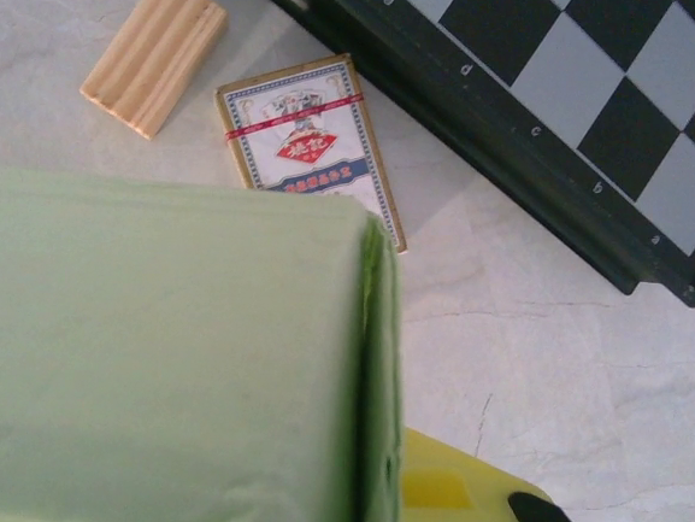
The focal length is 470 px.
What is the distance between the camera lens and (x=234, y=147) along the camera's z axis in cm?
19.0

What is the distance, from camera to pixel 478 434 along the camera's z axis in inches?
9.84

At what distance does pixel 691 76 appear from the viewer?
0.214m

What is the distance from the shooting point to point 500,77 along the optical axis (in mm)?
191

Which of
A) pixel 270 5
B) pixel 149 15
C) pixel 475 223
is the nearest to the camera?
pixel 149 15

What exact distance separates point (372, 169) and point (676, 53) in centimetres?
14.4

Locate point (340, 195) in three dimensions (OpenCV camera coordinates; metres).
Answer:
(-0.003, -0.027, 0.198)

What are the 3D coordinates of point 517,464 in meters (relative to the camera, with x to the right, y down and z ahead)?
(0.093, 0.111, 0.258)

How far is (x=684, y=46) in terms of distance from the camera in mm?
211

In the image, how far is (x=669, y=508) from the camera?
287 millimetres

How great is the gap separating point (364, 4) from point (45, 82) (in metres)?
0.131

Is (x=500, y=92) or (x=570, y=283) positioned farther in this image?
(x=570, y=283)

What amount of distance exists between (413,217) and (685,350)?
0.189m

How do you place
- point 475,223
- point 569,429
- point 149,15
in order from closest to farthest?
point 149,15
point 475,223
point 569,429

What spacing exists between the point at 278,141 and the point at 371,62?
57mm

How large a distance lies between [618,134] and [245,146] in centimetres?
16.1

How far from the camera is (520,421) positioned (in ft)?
0.838

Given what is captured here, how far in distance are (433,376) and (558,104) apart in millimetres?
138

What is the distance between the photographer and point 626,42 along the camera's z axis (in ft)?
0.670

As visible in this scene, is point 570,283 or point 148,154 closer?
point 148,154

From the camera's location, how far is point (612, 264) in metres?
0.252

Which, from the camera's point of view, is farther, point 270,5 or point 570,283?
point 570,283

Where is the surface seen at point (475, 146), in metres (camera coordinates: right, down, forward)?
(0.061, -0.054, 0.226)
